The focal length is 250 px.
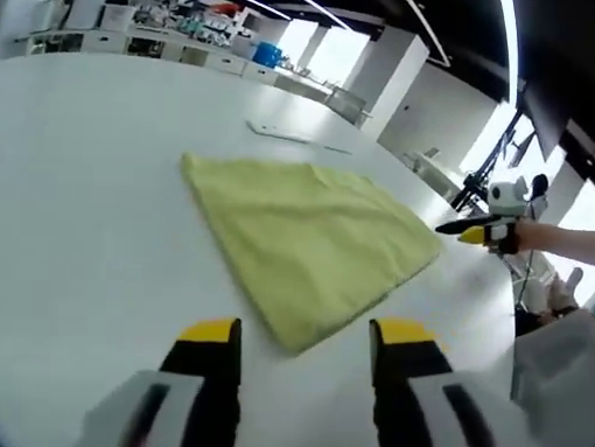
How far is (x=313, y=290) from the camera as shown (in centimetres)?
16.8

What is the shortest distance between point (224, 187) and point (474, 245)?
672 mm

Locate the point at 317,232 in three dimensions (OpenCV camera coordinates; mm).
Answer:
(20, 9, 242)

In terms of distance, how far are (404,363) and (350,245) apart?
0.18 metres

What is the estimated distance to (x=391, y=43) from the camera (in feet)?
11.61

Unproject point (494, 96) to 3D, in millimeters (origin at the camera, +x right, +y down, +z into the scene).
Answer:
(3955, -2545, 3263)

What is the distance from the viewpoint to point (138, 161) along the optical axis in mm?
206

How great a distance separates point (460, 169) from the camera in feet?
13.35

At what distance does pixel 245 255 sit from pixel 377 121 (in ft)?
16.12

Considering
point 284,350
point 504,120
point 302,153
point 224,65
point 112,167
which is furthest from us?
point 504,120

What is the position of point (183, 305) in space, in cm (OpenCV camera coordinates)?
(-6.9, 5.0, 13.3)

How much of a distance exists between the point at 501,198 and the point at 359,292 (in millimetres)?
355

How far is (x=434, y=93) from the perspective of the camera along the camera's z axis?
13.726 ft

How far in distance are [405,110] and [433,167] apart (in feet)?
10.82

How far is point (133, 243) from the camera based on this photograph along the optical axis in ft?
0.47

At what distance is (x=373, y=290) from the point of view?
211 mm

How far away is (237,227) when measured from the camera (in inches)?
7.80

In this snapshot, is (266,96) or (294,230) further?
(266,96)

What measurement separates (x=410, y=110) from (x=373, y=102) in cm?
124.3

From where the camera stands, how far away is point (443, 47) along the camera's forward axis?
10.512 feet

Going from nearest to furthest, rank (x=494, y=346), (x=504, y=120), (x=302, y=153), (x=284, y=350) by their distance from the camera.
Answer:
(x=284, y=350) < (x=494, y=346) < (x=302, y=153) < (x=504, y=120)

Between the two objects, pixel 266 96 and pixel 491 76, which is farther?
pixel 491 76

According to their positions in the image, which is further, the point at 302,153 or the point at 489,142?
the point at 489,142
